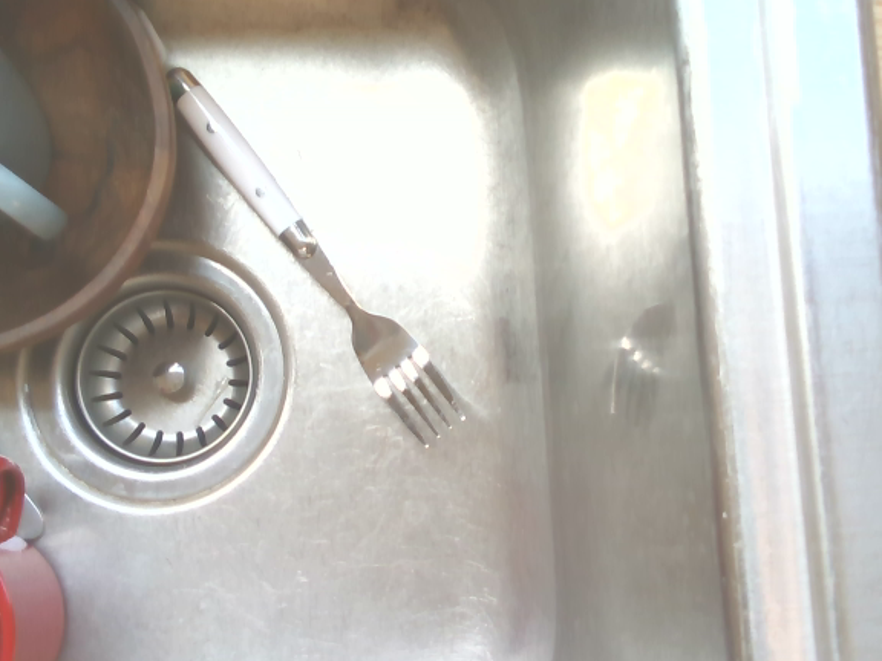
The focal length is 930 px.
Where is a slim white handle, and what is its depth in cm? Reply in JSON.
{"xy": [210, 123], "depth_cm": 40.7}
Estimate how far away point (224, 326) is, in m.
0.422
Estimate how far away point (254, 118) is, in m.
0.413
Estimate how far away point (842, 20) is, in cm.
21.3
